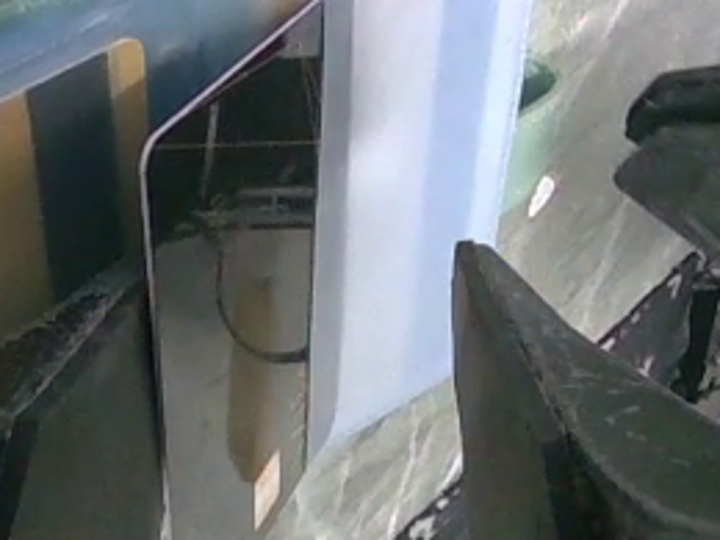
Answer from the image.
Can you tell if the surface at column 643, row 170 is more than 10 centimeters away from the camera? Reply YES or NO.
YES.
The surface at column 679, row 339: less than 21 centimeters from camera? Reply YES or NO.
NO.
The surface at column 386, row 472: more than 40 centimeters from the lens or not? Reply YES or NO.
NO.
what is distance of the surface at column 59, row 358 to the camera
Report lengths in centimeters.
10.8 centimeters.
How far back from the lens is the surface at column 502, row 499 in centimeters?
11.0 centimeters.
Could you check if the surface at column 81, row 98 is closer to the camera than 20 centimeters? Reply YES or NO.
YES.
How far from the camera would you say the surface at column 90, row 461 is in centimeters?
11.0 centimeters.
